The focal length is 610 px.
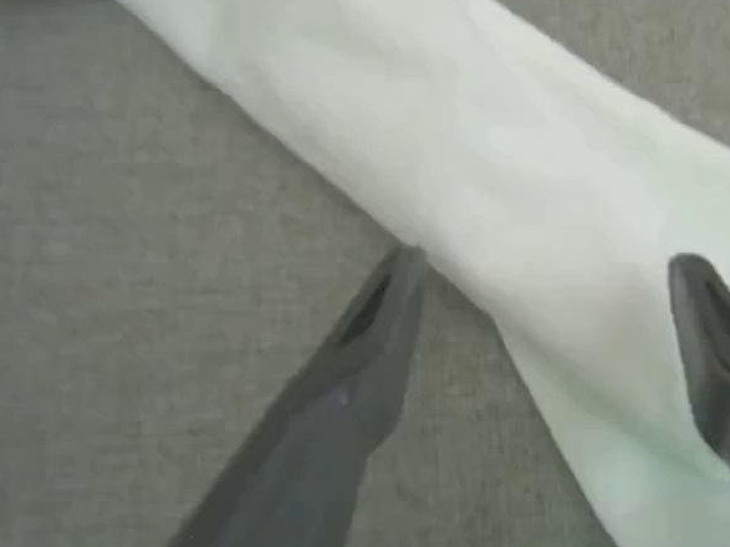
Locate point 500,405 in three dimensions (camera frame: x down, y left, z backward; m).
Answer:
(0.027, -0.027, -0.124)

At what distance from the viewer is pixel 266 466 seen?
7.1cm

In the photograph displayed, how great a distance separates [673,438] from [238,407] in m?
0.083

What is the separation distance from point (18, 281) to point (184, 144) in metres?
0.038

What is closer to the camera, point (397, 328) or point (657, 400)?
point (397, 328)

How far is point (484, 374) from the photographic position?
12.5 cm

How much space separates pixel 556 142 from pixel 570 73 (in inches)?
0.74

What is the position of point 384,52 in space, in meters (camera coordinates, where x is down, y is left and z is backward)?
(-0.044, -0.004, -0.123)

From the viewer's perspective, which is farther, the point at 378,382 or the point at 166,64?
the point at 166,64

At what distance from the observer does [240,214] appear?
129 mm

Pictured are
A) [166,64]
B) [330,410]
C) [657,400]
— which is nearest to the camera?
[330,410]

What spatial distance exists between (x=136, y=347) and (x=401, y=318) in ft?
0.191

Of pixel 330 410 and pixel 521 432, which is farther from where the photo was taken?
pixel 521 432

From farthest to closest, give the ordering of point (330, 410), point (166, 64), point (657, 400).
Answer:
point (166, 64)
point (657, 400)
point (330, 410)

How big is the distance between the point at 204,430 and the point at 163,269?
0.031m

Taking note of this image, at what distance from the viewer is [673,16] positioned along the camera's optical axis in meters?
0.129

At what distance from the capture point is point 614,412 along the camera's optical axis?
11.7 cm

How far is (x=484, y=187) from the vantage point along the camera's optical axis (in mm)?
120

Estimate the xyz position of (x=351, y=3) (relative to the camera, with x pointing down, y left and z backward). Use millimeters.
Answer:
(-54, 3, -122)

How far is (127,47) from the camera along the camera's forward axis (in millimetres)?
138

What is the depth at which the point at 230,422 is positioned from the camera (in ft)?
0.404

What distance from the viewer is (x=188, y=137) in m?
0.133

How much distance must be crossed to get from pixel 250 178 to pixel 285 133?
1.1 centimetres
